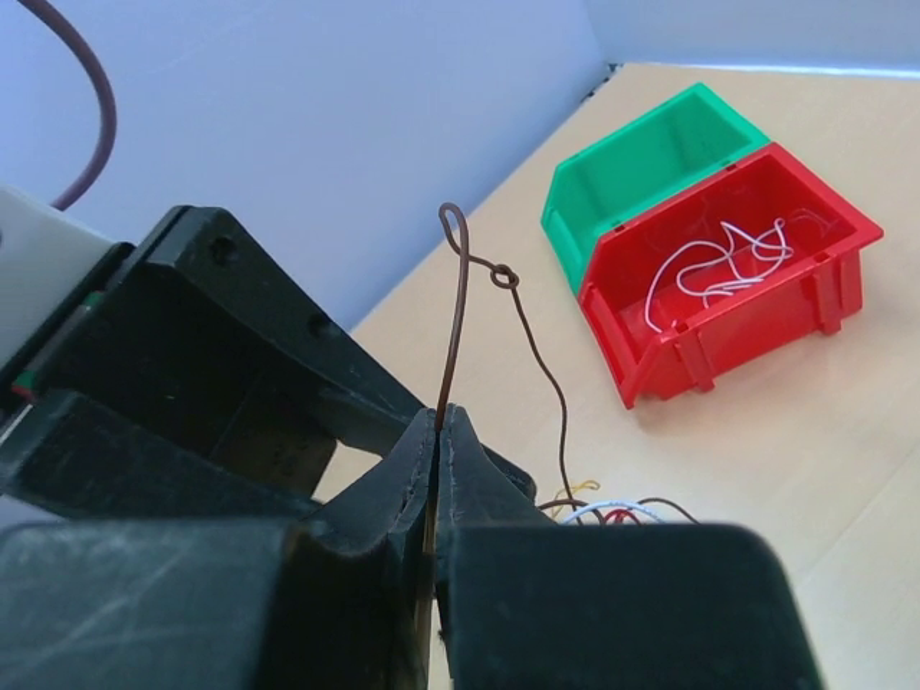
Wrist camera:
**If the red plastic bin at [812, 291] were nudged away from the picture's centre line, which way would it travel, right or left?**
right

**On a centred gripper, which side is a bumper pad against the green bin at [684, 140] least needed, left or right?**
left

